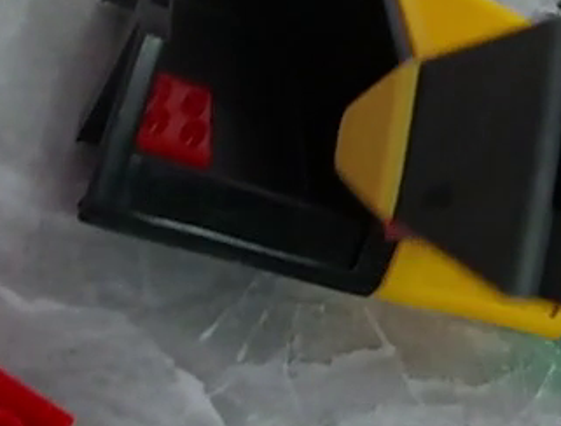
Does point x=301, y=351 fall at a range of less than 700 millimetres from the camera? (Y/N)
Y
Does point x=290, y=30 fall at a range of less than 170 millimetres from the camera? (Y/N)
N
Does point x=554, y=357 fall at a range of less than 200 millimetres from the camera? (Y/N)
N
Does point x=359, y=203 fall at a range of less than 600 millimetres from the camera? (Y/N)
Y
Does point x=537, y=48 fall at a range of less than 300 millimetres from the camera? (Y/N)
Y
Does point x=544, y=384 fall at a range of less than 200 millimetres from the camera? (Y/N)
N
